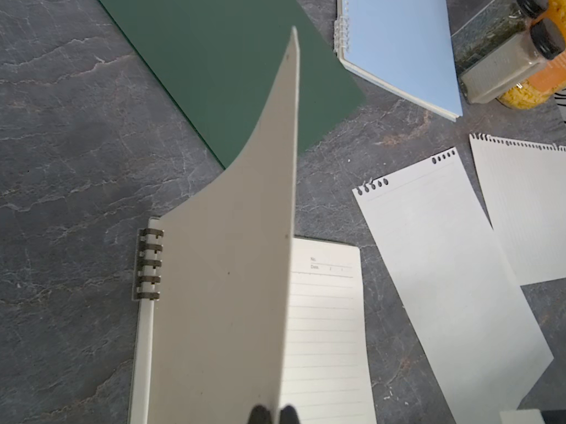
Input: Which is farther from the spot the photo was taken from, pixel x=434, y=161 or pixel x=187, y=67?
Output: pixel x=434, y=161
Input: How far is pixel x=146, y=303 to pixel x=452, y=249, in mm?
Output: 313
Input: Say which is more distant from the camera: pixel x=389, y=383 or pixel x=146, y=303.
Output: pixel x=389, y=383
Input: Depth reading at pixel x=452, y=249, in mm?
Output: 398
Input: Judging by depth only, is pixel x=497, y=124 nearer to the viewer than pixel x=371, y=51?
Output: Nope.
